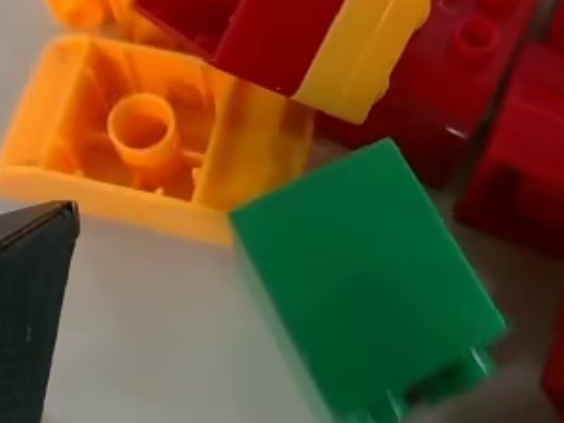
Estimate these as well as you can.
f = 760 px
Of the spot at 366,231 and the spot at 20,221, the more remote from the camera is the spot at 366,231.
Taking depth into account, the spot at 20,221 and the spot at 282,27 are 5.6 cm apart.
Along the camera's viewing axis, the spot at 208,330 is 14.3 cm out.
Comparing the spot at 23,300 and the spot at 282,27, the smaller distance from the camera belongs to the spot at 23,300.
